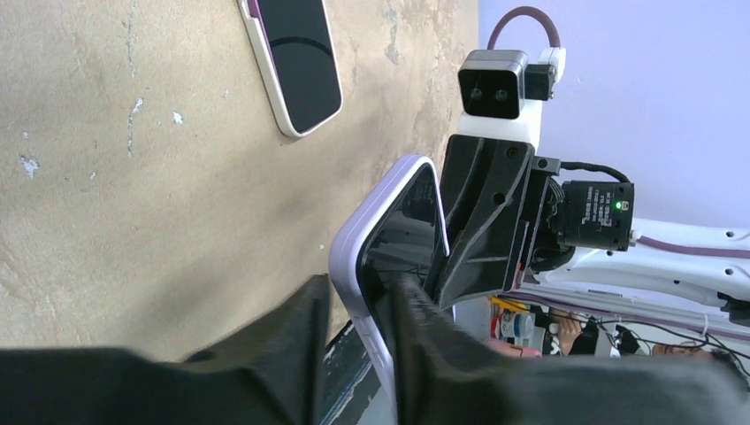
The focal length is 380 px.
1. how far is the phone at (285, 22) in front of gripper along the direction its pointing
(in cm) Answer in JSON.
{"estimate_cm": 18.7}
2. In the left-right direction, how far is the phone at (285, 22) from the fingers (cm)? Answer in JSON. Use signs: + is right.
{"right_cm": -5.7}
